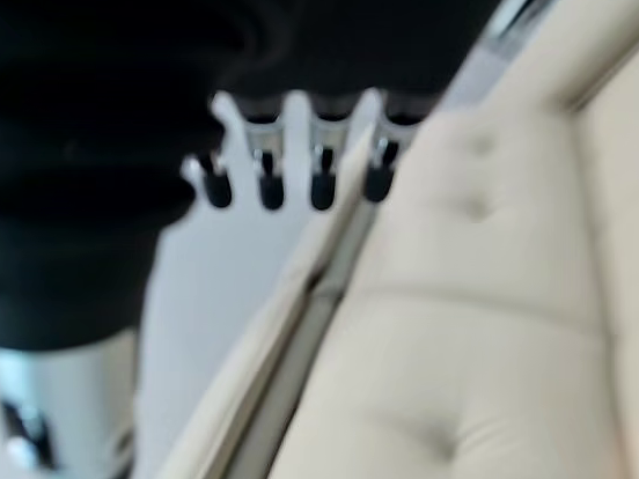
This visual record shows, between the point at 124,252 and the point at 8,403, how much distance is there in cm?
4.5

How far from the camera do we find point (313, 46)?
0.241 ft

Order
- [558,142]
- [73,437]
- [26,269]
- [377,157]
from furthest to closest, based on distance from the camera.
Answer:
[558,142] → [377,157] → [73,437] → [26,269]

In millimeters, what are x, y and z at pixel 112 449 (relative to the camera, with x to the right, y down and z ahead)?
(-57, 58, 96)

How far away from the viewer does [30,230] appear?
5.9 cm

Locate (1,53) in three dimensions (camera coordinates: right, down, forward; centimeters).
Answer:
(-4.1, -2.4, 4.7)

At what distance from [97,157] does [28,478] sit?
2.216ft

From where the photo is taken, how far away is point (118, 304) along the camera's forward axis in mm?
94

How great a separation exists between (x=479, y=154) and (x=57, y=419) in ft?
3.066

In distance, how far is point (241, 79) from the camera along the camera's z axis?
7.4 cm

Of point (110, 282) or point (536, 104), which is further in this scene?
point (536, 104)

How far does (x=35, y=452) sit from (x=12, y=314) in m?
0.039

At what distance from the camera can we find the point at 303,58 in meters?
0.075

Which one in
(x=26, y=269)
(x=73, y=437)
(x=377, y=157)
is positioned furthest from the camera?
(x=377, y=157)

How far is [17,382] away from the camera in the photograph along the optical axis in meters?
0.078

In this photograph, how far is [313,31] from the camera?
7.1cm

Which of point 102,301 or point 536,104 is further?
point 536,104

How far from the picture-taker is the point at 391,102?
9.7 centimetres

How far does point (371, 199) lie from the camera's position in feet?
0.633

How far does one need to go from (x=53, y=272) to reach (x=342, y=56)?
7.4 centimetres

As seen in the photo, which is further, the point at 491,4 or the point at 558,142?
the point at 558,142

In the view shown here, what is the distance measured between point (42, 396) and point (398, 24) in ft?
0.365

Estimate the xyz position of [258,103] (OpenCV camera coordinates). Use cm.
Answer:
(-1.8, -3.9, 10.7)
